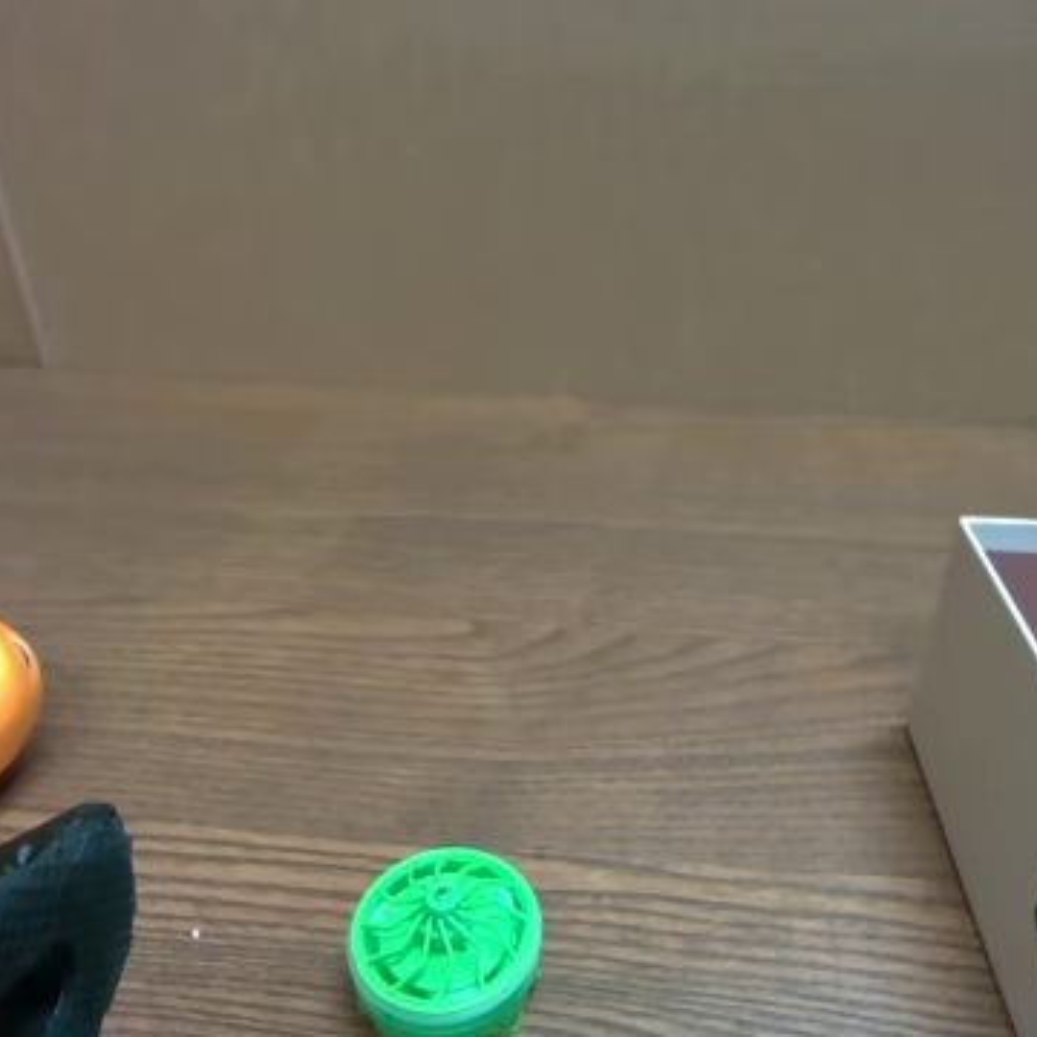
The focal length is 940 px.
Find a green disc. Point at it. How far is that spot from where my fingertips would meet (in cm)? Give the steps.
Where the fingertips would meet: at (587, 851), depth ≈ 9.5 cm
Green disc: at (447, 934), depth ≈ 24.2 cm
Forward = object depth - fingertip depth = 24.2 - 9.5 = 14.7 cm
Right of the fingertips ≈ -3.8 cm
Down from the fingertips ≈ 7.4 cm
Total distance = √(forward² + right² + down²) = √(14.7² + (-3.8)² + 7.4²) = 16.9 cm
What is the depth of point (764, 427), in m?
0.579
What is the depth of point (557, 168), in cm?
53.8
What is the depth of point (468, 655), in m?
0.381
